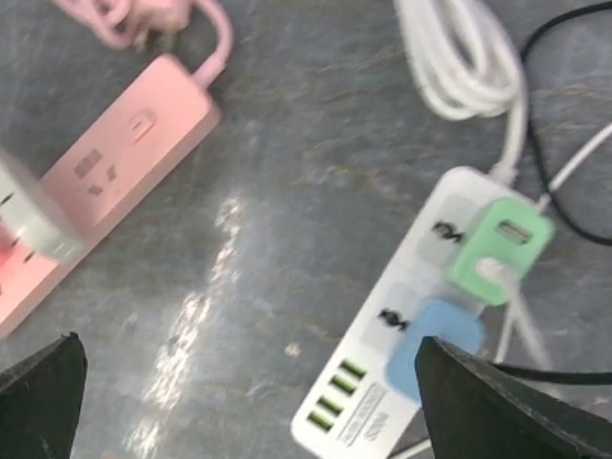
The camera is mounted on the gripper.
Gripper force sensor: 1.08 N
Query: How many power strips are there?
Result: Two power strips
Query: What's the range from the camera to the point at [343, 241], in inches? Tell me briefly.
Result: I'd say 12.8 inches.
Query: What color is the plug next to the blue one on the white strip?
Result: Green
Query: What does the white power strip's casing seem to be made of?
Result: It seems to be made of plastic.
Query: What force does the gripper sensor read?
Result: The gripper force sensor reads 1.08 N.
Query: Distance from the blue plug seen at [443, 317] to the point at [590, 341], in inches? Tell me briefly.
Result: My estimate is 3.7 inches.
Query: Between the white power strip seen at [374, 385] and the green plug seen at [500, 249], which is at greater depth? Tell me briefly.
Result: The more distant is the white power strip.
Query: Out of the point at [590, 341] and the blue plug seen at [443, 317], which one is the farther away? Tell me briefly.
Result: It's the point at [590, 341].
